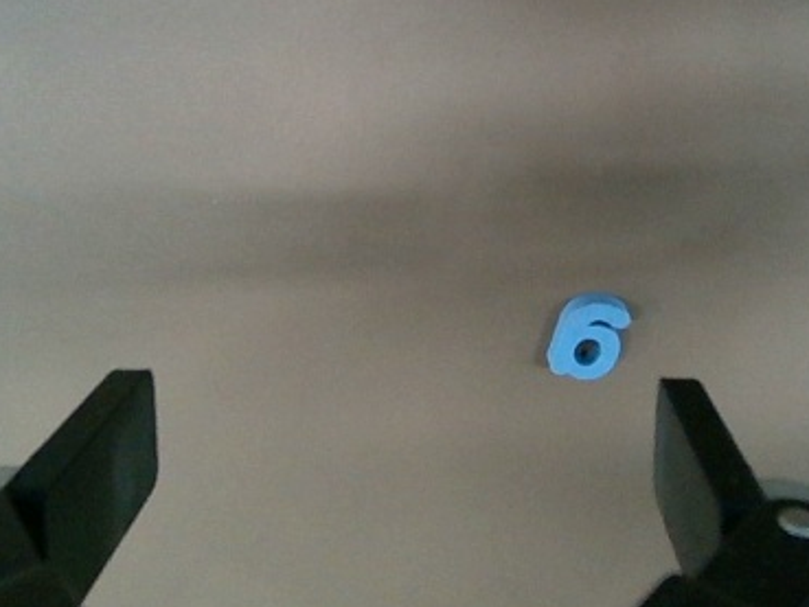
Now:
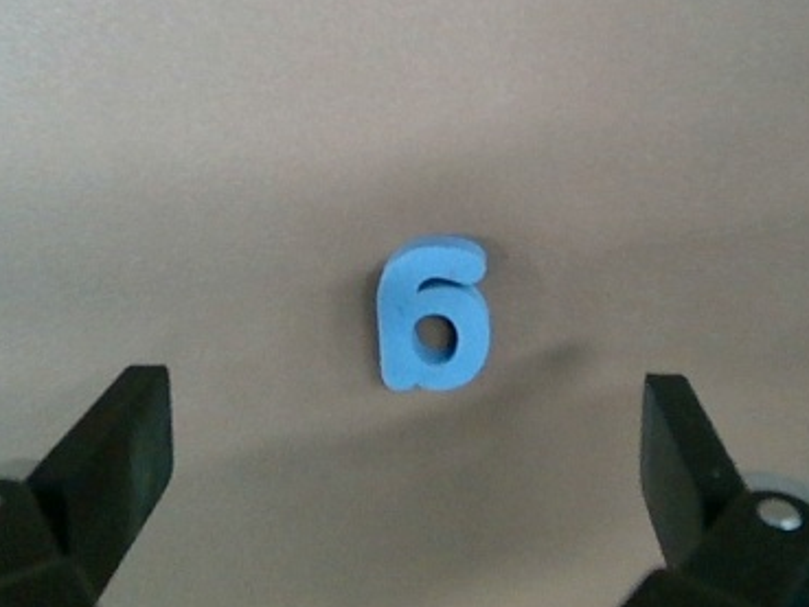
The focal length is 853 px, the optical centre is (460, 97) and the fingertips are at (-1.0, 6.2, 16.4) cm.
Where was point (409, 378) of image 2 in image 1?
[565, 368]
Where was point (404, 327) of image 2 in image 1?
[570, 344]
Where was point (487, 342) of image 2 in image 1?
[618, 359]
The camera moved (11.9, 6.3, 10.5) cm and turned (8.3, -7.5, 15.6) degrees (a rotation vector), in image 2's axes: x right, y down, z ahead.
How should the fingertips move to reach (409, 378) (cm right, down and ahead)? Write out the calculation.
Match in image 1: (565, 368)
Lens distortion: small
Without the rotation = (565, 368) rotated by (-8.3, 7.5, -15.6) degrees = (783, 463)
Shift in x = 783 − 409 = 374 px
Pixels from centre = 783 − 460 = 323 px
Depth = (focal length × move right − pixels from centre × move ahead) / shift = (853 × 11.9 − 323 × 10.5) / 374 = (10150.7 − 3391.5) / 374 = 6759.2 / 374 = 18.1 cm
Right of the camera = (x − centre x) × depth / focal length = (409 − 460) × 18.1 / 853 = -1.1 cm
Down from the camera = (y − centre y) × depth / focal length = (378 − 97) × 18.1 / 853 = 6.0 cm
Offset = (right, down, depth) − fingertips = (-1.1, 6.0, 18.1) − (-1.0, 6.2, 16.4) = (-0.1, -0.2, 1.7) cm
If I closed now, would that point be between the fingertips? no
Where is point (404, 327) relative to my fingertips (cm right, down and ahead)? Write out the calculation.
Match in image 1: (570, 344)
Lens distortion: small
Without the rotation = (570, 344) rotated by (-8.3, 7.5, -15.6) degrees = (780, 435)
Shift in x = 780 − 404 = 376 px
Pixels from centre = 780 − 460 = 320 px
Depth = (focal length × move right − pixels from centre × move ahead) / shift = (853 × 11.9 − 320 × 10.5) / 376 = (10150.7 − 3360) / 376 = 6790.7 / 376 = 18.1 cm
Right of the camera = (x − centre x) × depth / focal length = (404 − 460) × 18.1 / 853 = -1.2 cm
Down from the camera = (y − centre y) × depth / focal length = (327 − 97) × 18.1 / 853 = 4.9 cm
Offset = (right, down, depth) − fingertips = (-1.2, 4.9, 18.1) − (-1.0, 6.2, 16.4) = (-0.2, -1.3, 1.7) cm
If I closed now, would that point be between the fingertips? no
